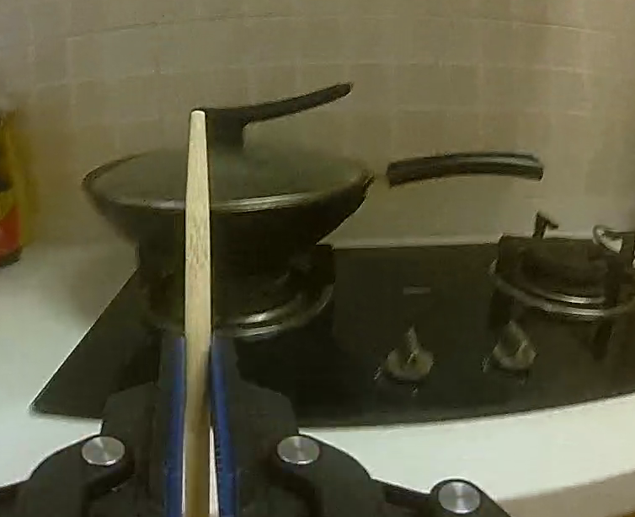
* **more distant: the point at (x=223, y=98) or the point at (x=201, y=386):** the point at (x=223, y=98)
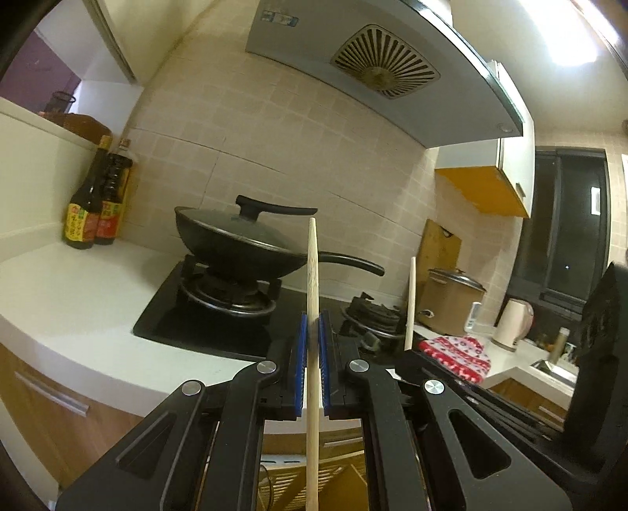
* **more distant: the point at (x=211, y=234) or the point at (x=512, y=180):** the point at (x=512, y=180)
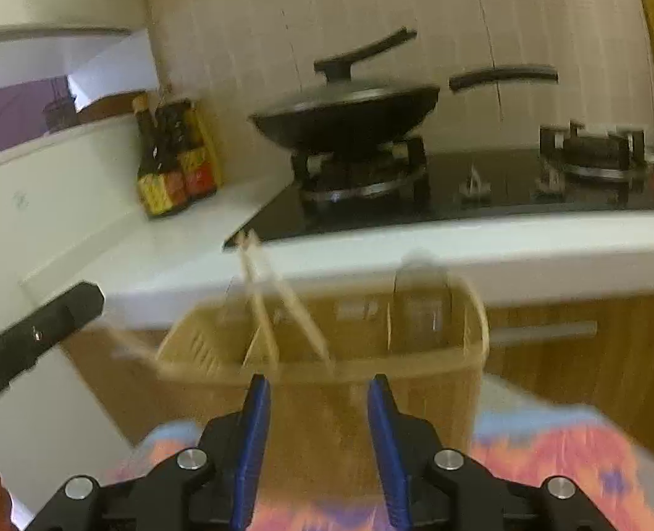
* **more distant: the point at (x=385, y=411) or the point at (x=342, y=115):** the point at (x=342, y=115)
